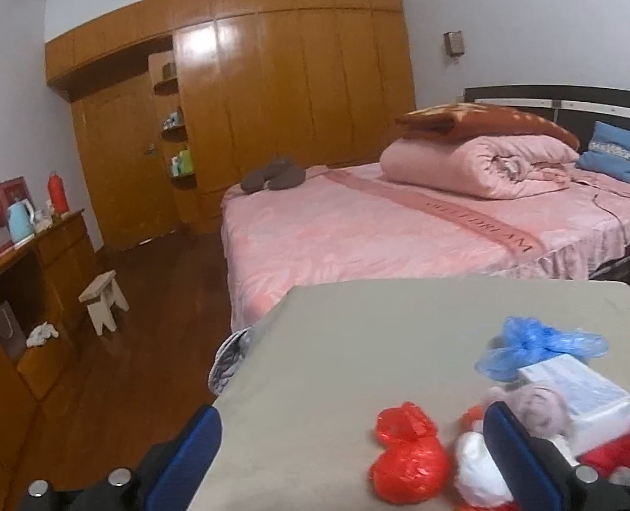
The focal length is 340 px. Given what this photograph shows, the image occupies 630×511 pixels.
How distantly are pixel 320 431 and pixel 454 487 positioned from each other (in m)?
0.13

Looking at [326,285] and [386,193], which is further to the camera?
[386,193]

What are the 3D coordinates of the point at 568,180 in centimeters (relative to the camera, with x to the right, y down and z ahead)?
(109.5, -39.0, 114.5)

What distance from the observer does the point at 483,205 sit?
3.224 ft

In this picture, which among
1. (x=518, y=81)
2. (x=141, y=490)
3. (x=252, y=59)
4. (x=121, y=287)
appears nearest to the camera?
(x=141, y=490)

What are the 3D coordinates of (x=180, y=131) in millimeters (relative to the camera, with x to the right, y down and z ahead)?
(-1316, -1241, 2916)

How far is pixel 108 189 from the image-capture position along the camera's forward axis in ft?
10.22

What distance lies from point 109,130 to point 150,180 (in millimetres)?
792

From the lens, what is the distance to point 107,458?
0.84 m

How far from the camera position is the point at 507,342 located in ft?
0.94

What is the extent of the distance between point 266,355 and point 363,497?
21.7cm

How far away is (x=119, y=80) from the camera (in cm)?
277.3

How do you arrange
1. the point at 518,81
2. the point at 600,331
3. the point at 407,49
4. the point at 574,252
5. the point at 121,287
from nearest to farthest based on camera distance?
the point at 600,331 → the point at 574,252 → the point at 518,81 → the point at 121,287 → the point at 407,49

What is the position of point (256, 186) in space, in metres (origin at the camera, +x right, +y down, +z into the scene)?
(-0.321, -0.385, 1.801)

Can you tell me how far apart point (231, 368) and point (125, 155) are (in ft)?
11.04

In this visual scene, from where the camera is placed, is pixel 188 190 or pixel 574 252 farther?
pixel 188 190

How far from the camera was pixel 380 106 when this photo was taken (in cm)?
317.3

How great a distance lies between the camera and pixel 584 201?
975 mm

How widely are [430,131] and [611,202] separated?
814mm

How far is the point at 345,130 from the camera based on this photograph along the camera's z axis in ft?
10.39

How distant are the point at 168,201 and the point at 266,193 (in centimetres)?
213.6

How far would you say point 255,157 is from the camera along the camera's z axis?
3017 millimetres
